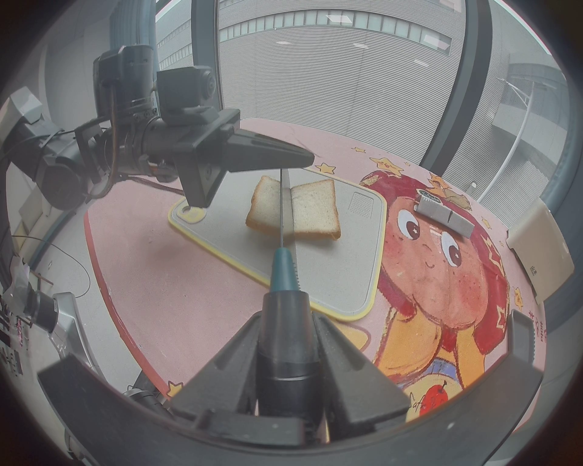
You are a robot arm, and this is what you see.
Query: checking depth order, the surface at [180, 361] or the surface at [288, 130] nearer the camera? Return JSON.
Result: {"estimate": "surface at [180, 361]"}
Query: Give the depth of the surface at [346, 212] relative to the camera. Measure in mm. Return JSON.
Result: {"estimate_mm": 192}
Query: Distance of the surface at [180, 361] relative to the surface at [206, 150]? Measure in mm. Return JSON.
Result: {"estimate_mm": 155}
Query: Could you check which is nearer to the camera, the surface at [206, 150] or the surface at [386, 284]? Return JSON.
Result: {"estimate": "surface at [206, 150]"}
Query: Taking depth into account, what's the distance between the surface at [407, 339] and the surface at [220, 235]? Measure in mm. Return JSON.
Result: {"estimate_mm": 210}
Query: Give the 3D distance separating the surface at [346, 212] and the surface at [386, 284]. Measure in mm. Return JSON.
Result: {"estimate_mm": 97}
Query: Tell me how far into the scene the surface at [220, 235] sits, measured from the camera. Measure in mm. Return JSON.
Result: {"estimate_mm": 159}
Query: From where this photo was taken, how far away is the surface at [407, 339]? Measure in mm. Return JSON.
Result: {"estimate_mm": 103}
